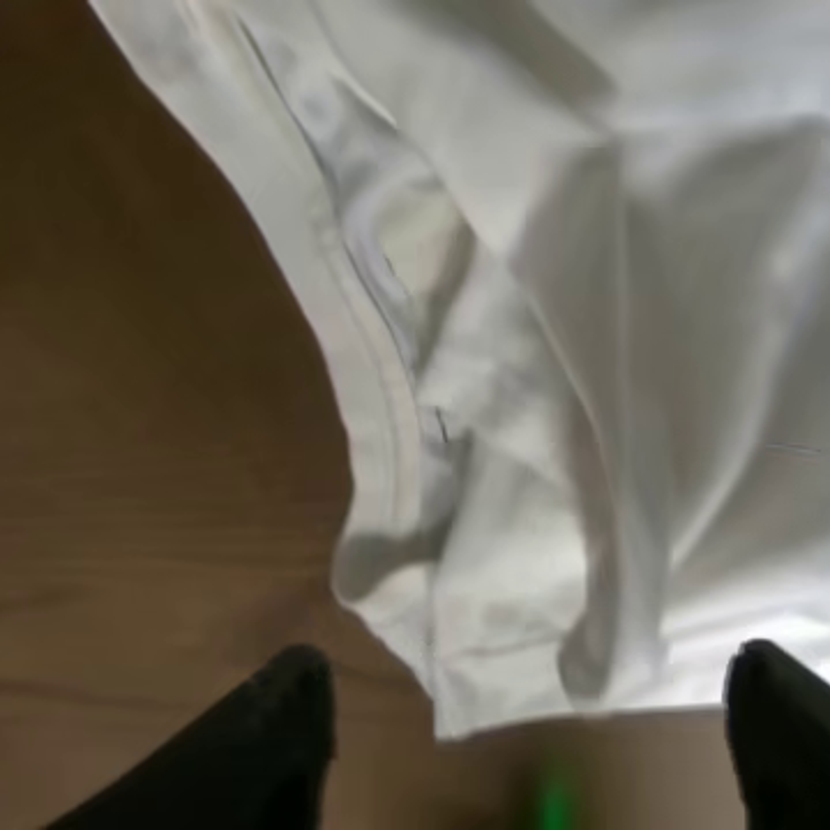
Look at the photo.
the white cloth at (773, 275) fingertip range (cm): 11.1
